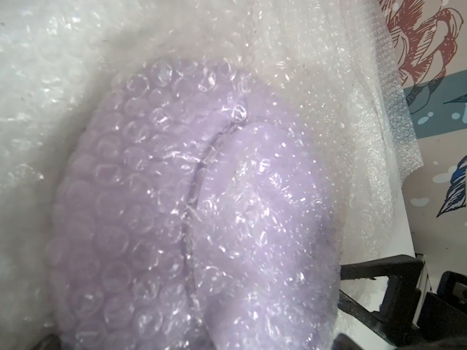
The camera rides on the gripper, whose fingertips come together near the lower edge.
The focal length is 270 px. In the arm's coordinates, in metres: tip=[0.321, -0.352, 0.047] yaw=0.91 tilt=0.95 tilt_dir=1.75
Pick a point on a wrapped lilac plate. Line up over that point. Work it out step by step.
Wrapped lilac plate: at (185, 227)
Spot straight below the gripper: (194, 346)
Gap right in the image ≈ -0.006 m
Gap up in the image ≈ 0.039 m
Image right, in the arm's axes = (cos(yaw), sin(yaw)) = (cos(0.91), sin(0.91)) = (0.614, 0.790)
Image up, in the arm's axes = (-sin(yaw), cos(yaw)) = (-0.790, 0.614)
Move = gap right × image right + gap up × image up = -0.006 × (0.614, 0.790) + 0.039 × (-0.790, 0.614) = (-0.034, 0.019) m
Target = tip + move = (0.321, -0.352) + (-0.034, 0.019) = (0.287, -0.333) m
Length of the move = √((-0.034)² + 0.019²) = 0.039 m
Already lined up (within 0.02 m)? 0.039 ≥ 0.02, so no
